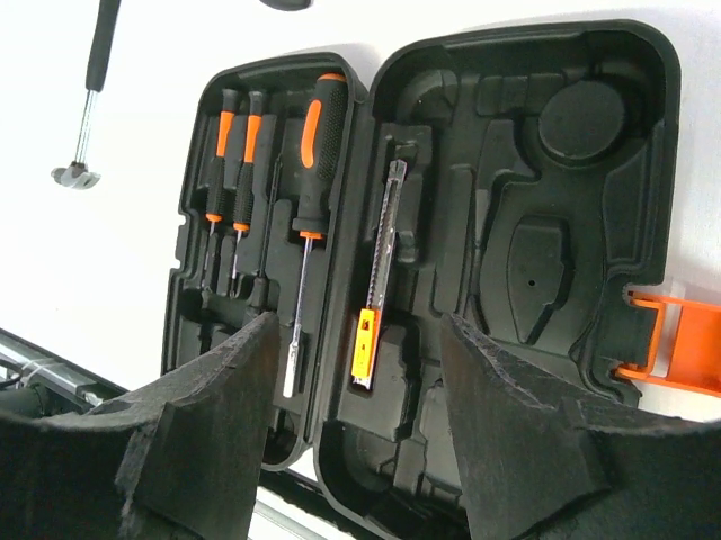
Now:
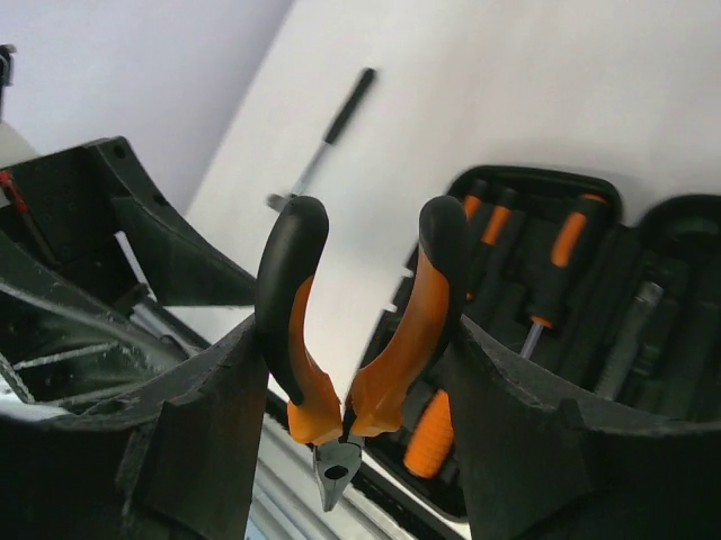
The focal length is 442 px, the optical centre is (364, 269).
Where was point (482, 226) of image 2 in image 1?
[241, 145]
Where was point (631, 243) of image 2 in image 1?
[368, 120]
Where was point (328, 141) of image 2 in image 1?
[94, 88]
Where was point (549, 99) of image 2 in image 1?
out of view
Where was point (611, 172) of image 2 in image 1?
[355, 41]
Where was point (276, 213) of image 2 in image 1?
[65, 187]
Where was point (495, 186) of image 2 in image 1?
[245, 93]
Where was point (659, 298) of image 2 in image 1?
[404, 175]
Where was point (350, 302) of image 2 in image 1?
[156, 266]
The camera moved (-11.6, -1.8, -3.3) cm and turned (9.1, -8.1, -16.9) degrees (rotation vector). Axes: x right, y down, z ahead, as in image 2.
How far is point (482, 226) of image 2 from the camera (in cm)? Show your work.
In image 1: (241, 145)
Lens distortion: small
With the camera's turn undone = (241, 145) rotated by (-9.1, 8.1, 16.9) degrees = (337, 200)
Disparity in x = 337 - 482 = -145 px
Pixels from centre = 337 - 364 = -27 px
Depth = (focal length * move right - pixels from centre * move ahead) / disparity = (442 * (-11.6) - (-27) * (-3.3)) / (-145) = (-5127.2 - 89.1) / (-145) = -5216.3 / (-145) = 36.0 cm
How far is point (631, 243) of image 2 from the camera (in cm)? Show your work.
In image 1: (368, 120)
Lens distortion: small
With the camera's turn undone = (368, 120) rotated by (-9.1, 8.1, 16.9) degrees = (461, 208)
Disparity in x = 461 - 631 = -170 px
Pixels from centre = 461 - 364 = 97 px
Depth = (focal length * move right - pixels from centre * move ahead) / disparity = (442 * (-11.6) - 97 * (-3.3)) / (-170) = (-5127.2 - (-320.1)) / (-170) = -4807.1 / (-170) = 28.3 cm
